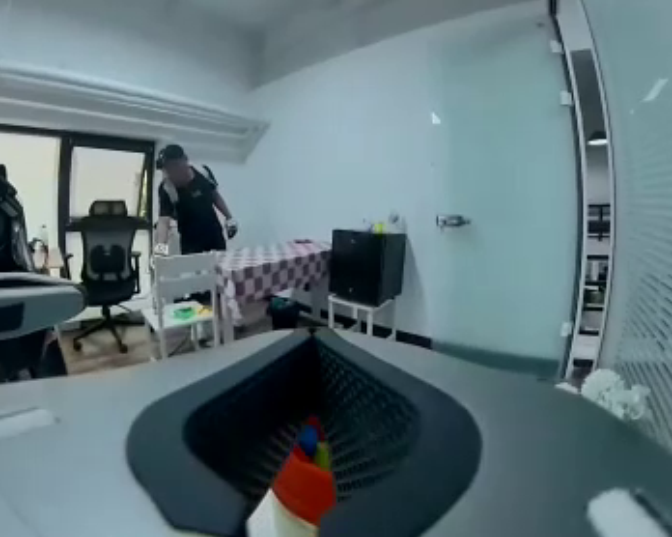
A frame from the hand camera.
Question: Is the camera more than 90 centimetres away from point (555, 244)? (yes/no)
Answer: yes

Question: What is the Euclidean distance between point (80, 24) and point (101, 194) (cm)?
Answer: 169

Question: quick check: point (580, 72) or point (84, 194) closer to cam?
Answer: point (580, 72)

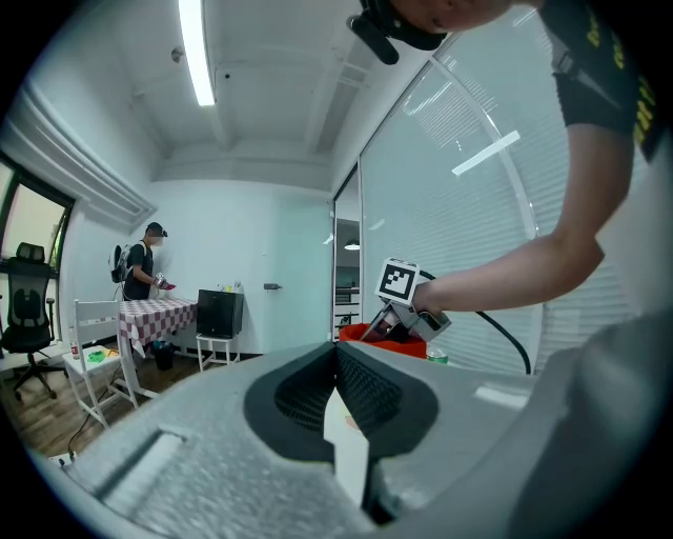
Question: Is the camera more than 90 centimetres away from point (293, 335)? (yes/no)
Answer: yes

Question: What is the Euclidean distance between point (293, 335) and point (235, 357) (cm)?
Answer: 87

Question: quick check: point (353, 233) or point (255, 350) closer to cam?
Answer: point (255, 350)

